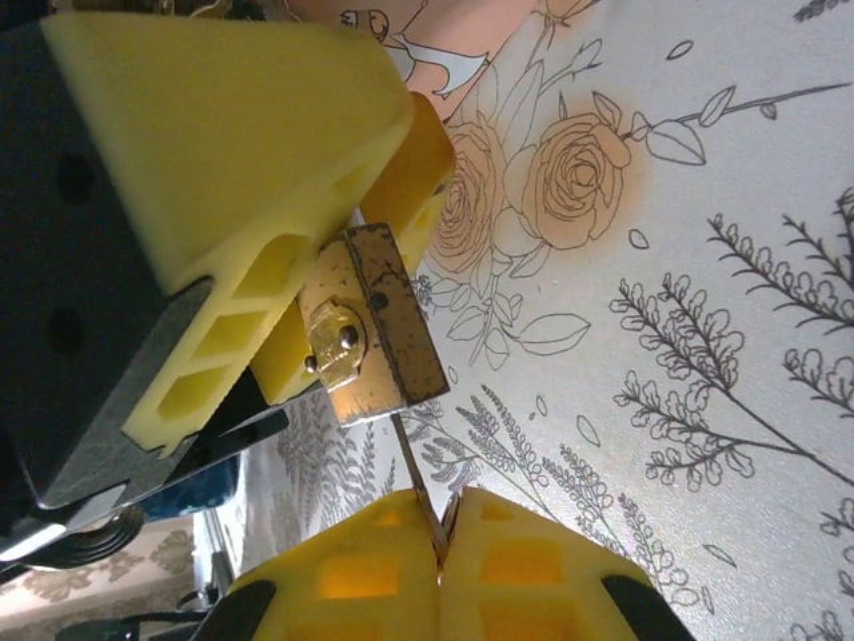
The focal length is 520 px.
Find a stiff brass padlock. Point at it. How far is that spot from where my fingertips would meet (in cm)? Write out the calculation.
Where the fingertips would meet: at (437, 518), depth ≈ 9.3 cm
Stiff brass padlock: at (367, 327), depth ≈ 7.2 cm
Ahead = object depth - fingertip depth = 7.2 - 9.3 = -2.1 cm
Right of the fingertips ≈ -1.0 cm
Down from the fingertips ≈ -3.5 cm
Total distance = √(ahead² + right² + down²) = √((-2.1)² + (-1.0)² + (-3.5)²) = 4.2 cm
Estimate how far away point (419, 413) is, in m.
0.16
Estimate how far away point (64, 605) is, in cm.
65.4
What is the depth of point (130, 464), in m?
0.07
